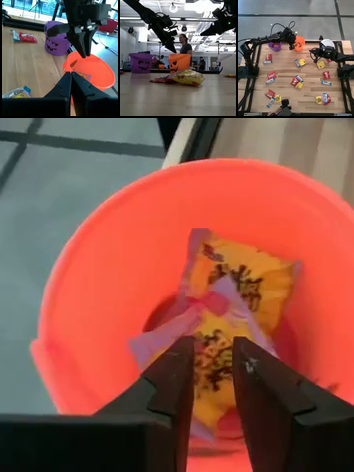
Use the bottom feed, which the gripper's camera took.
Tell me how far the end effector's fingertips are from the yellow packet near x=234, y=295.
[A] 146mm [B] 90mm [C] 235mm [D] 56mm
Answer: B
